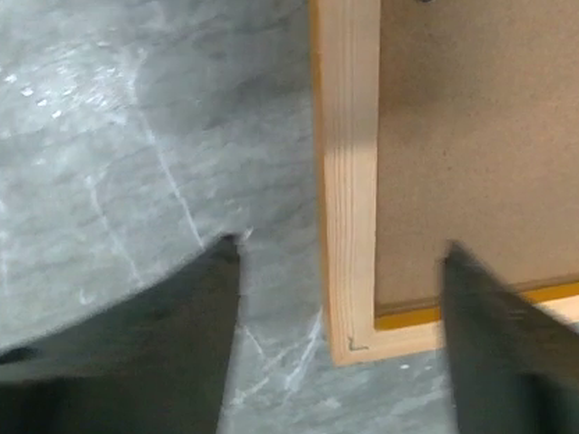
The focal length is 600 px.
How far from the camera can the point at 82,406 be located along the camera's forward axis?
0.071 m

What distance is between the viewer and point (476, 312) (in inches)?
3.95

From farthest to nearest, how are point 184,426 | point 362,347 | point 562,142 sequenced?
point 362,347 → point 562,142 → point 184,426

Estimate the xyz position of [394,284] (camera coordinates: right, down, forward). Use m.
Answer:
(0.036, 0.023, 0.203)

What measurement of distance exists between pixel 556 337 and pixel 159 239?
135 millimetres

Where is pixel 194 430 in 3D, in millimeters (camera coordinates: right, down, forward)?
(-17, 38, 113)

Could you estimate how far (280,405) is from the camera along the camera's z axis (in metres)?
0.253

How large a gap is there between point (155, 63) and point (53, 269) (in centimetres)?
7.6

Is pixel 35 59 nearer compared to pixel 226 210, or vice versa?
pixel 35 59

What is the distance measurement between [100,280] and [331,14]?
0.372 feet

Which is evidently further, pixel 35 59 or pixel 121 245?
pixel 121 245

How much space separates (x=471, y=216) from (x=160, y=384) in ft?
0.409

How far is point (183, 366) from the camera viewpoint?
10.5cm

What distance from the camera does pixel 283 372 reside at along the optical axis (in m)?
0.240

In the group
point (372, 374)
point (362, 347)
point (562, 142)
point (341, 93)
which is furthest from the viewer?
point (372, 374)

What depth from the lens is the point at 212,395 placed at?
0.412 feet

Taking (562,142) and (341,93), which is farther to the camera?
(562,142)

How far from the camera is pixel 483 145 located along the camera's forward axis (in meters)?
0.172

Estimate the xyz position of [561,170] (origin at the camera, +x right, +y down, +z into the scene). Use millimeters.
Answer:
(87, -15, 182)

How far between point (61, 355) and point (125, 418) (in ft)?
0.038

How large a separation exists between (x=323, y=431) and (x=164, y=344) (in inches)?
7.55

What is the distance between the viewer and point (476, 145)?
17.2 centimetres

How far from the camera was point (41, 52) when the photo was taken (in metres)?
0.154
